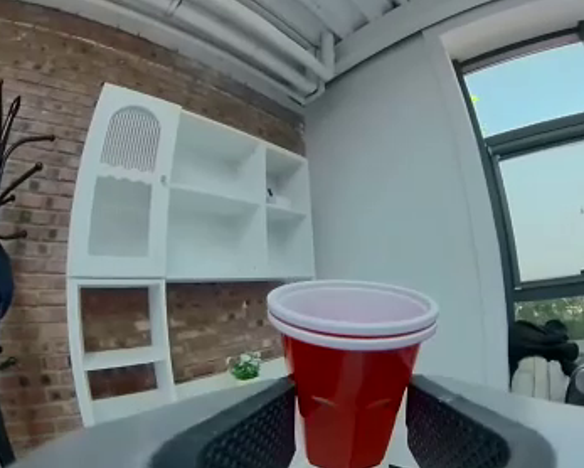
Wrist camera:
depth from camera for the spot at pixel (315, 53)
Use meters. Just the number.
1.71
Distance of the cup seen at (352, 376) from the lens? Use meters. Just the number.
0.08
